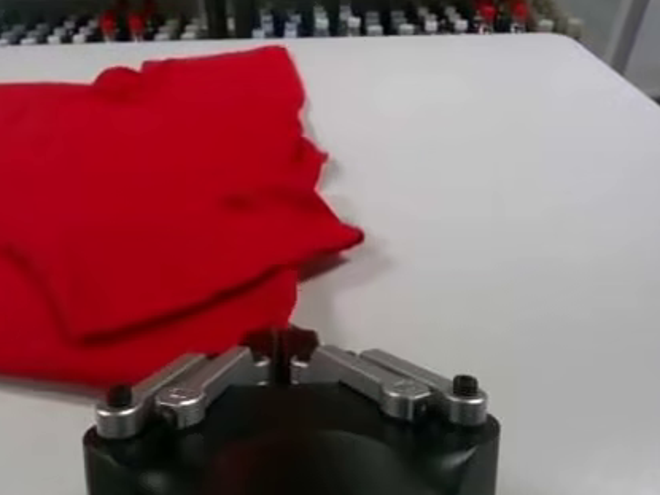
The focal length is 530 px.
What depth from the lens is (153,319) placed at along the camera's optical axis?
247mm

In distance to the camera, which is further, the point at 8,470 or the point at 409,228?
the point at 409,228

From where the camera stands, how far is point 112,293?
0.26 metres

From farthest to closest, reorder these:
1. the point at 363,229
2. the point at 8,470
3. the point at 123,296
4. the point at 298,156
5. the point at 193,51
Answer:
the point at 193,51
the point at 298,156
the point at 363,229
the point at 123,296
the point at 8,470

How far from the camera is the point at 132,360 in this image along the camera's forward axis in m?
0.23

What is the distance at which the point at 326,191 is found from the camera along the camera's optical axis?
35.4cm

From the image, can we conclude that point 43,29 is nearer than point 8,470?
No

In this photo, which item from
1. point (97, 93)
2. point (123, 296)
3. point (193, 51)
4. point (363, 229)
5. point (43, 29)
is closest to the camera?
point (123, 296)

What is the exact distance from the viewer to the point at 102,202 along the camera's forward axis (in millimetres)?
331

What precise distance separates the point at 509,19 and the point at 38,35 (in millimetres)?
1249

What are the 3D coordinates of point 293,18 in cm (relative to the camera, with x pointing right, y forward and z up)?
(-10.2, 145.2, 62.8)

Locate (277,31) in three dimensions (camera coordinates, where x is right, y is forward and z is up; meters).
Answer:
(-0.144, 1.431, 0.586)

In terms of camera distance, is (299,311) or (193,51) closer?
(299,311)

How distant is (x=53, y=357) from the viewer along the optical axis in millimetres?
232

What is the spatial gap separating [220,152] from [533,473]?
28.7 cm

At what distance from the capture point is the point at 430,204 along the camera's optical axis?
34.2 cm

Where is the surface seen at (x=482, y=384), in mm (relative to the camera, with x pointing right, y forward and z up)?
(66, 233, -60)

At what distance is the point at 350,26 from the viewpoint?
1351 mm

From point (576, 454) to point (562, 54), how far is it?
18.41 inches

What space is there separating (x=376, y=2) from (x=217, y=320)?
1.49 m

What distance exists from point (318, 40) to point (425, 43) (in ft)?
0.39

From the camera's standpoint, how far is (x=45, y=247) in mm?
289

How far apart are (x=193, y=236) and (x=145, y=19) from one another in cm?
130.7
